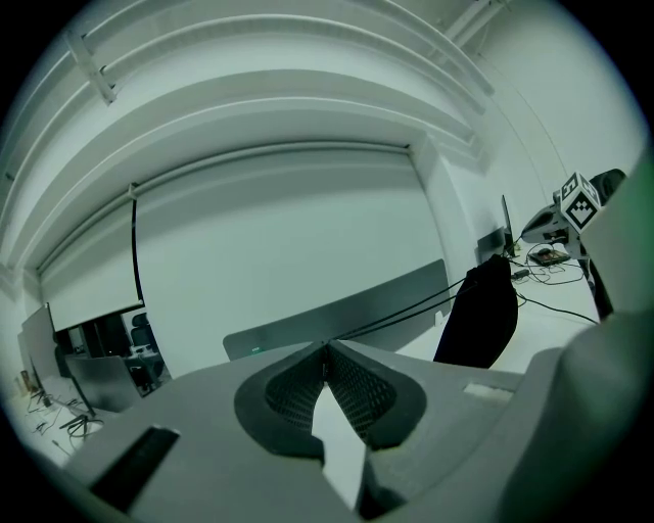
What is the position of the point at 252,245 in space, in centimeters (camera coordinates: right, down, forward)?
(-31.3, -7.1, 61.6)

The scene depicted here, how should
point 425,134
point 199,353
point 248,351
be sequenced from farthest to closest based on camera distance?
point 425,134 > point 199,353 > point 248,351

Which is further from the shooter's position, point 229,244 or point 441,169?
point 441,169

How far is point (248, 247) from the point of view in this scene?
611mm

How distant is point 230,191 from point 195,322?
0.602 m

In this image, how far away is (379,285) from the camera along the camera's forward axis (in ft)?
1.501

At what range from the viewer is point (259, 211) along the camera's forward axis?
634 millimetres

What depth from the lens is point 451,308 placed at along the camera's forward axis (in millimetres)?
551

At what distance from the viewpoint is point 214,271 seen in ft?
1.852

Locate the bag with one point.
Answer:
[480, 316]

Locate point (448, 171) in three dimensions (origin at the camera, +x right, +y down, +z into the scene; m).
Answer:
(0.771, -0.583, 0.750)

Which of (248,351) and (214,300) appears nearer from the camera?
(248,351)

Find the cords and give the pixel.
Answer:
(416, 305)

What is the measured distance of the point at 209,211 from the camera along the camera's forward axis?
1.890 feet

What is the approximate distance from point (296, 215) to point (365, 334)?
0.556 metres

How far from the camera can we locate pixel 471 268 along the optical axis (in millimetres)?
762

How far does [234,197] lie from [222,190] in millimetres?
76

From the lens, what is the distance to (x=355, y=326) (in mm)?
425

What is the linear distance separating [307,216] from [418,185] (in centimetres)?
83.1
